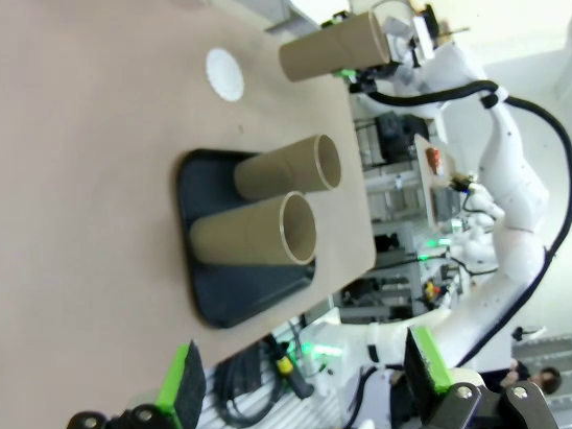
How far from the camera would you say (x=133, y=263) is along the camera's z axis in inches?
16.71

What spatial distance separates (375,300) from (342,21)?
2655 mm

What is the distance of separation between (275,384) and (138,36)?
786 millimetres

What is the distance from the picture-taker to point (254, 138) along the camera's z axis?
2.212 feet

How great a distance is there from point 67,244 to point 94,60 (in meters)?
0.23

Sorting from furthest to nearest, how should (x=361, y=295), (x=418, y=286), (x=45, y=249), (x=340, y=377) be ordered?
(x=361, y=295) → (x=418, y=286) → (x=340, y=377) → (x=45, y=249)

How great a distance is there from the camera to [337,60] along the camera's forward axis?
0.54 m

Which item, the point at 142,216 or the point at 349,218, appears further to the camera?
the point at 349,218

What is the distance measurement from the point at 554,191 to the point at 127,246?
16.112 feet

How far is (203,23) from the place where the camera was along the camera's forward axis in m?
0.59

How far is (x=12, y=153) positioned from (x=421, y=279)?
7.692ft

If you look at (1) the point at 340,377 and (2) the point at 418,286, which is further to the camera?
(2) the point at 418,286

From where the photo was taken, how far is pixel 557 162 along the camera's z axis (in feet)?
12.49

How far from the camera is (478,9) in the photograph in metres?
3.75

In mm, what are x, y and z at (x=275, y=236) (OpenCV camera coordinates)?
(-12, 24, 418)

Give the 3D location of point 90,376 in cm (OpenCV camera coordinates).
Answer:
(-21.0, 17.6, 34.8)

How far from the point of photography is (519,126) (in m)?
4.06

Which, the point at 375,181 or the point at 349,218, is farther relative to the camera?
the point at 375,181

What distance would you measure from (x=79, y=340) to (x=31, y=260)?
9.9cm

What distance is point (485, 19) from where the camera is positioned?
372.7cm

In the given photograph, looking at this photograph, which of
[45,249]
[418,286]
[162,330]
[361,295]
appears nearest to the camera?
[45,249]

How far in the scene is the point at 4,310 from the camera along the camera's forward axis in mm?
282

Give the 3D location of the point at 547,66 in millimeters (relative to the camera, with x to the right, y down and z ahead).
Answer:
(2843, -1579, 3204)
